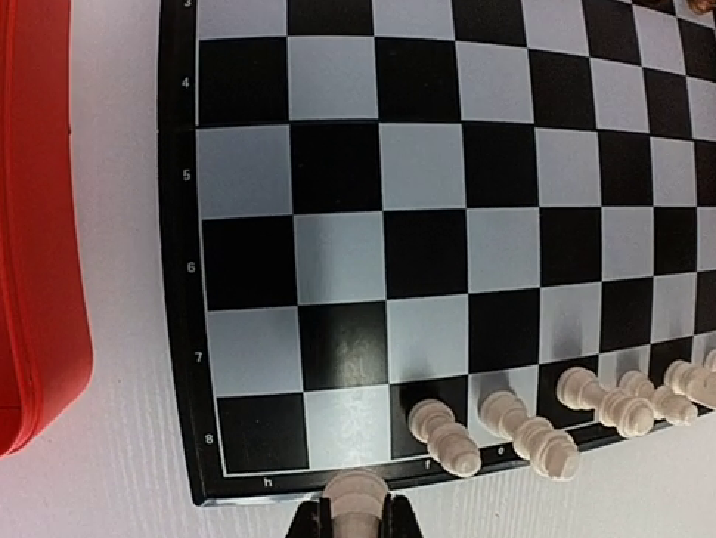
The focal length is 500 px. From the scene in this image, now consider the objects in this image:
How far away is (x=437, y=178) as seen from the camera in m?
0.179

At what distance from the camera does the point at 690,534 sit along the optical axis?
248 millimetres

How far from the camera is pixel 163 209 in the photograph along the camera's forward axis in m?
0.164

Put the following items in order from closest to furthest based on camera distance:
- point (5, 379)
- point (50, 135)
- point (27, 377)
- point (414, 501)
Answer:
point (27, 377) → point (50, 135) → point (5, 379) → point (414, 501)

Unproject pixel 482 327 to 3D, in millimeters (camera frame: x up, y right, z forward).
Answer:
(-22, 47, 188)

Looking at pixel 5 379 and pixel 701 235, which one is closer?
pixel 5 379

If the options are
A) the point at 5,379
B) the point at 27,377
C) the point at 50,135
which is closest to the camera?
the point at 27,377

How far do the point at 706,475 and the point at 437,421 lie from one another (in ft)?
0.702

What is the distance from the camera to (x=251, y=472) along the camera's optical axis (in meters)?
0.177

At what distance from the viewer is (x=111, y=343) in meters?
0.179

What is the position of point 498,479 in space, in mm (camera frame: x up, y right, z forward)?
(-97, 65, 213)

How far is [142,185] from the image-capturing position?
0.175m

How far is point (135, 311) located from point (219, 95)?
86 mm

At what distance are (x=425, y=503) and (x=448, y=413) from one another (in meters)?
0.059

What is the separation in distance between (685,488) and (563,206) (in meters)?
0.203

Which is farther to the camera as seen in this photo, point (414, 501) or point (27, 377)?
point (414, 501)

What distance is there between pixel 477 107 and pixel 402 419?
0.121 metres

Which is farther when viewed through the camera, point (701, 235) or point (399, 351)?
point (701, 235)

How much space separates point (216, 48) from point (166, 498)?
0.180 m

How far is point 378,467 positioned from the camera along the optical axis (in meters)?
0.185

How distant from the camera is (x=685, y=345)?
8.26 inches

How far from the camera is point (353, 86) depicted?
0.562 feet

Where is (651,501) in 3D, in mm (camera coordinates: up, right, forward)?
(-134, 170, 236)
